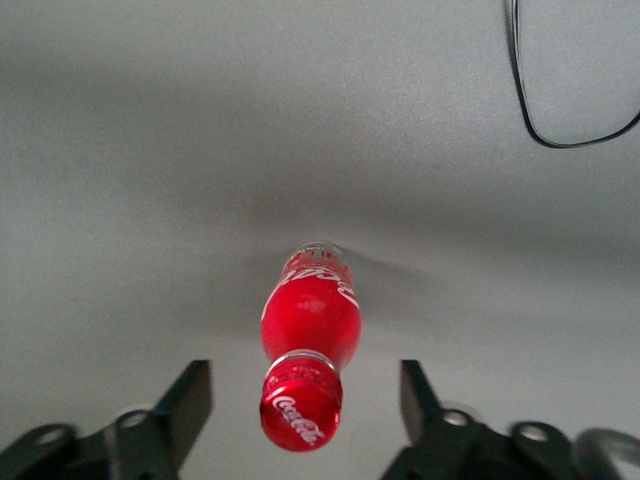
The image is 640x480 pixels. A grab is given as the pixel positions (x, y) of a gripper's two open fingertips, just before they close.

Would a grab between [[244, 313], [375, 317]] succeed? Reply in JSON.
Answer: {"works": false, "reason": "slips"}

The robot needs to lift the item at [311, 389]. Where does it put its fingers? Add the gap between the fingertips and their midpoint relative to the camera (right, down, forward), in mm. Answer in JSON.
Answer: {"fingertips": [[240, 363], [366, 377]], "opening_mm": 49, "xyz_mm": [-8, 51, 150]}

